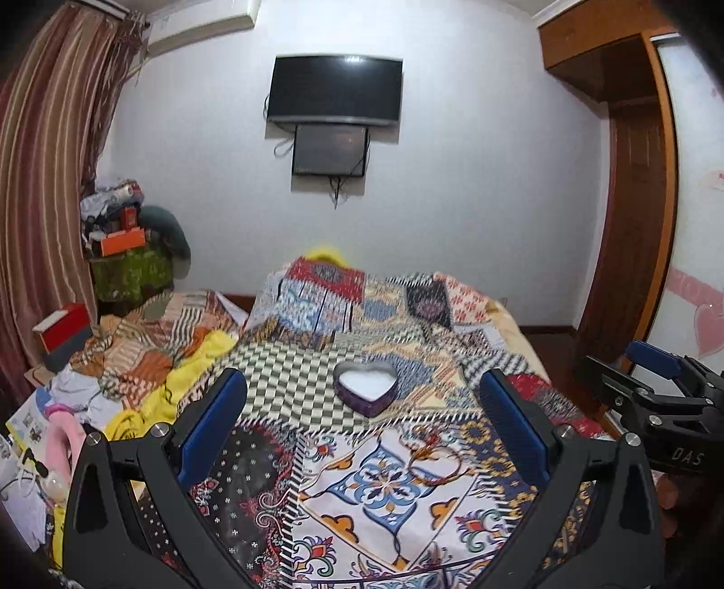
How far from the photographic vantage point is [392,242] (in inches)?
63.85

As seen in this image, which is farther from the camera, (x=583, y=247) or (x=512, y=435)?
(x=583, y=247)

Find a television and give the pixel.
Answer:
[335, 88]

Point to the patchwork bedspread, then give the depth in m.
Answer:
(316,362), 0.457 m

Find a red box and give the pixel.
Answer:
(63,333)

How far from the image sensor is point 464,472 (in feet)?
0.77

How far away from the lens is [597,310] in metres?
1.56

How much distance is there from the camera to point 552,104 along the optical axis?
128.6 centimetres

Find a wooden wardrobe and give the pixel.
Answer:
(633, 226)

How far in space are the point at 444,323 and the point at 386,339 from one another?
30.4 centimetres

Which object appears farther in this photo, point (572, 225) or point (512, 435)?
point (572, 225)

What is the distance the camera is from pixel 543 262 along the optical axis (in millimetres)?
1707

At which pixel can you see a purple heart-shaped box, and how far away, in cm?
(366, 393), 38.1 cm

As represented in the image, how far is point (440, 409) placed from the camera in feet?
1.15

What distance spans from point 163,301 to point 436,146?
5.365ft

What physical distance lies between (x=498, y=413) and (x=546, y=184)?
2.02m

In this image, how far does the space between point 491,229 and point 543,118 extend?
37.17 inches

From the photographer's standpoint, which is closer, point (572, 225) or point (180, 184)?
point (180, 184)

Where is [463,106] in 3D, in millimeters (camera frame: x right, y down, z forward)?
(607, -1121, 1326)

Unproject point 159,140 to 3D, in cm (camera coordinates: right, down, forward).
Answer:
(-135.2, -100.8, 126.7)

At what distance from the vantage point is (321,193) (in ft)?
4.92

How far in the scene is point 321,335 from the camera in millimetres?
614
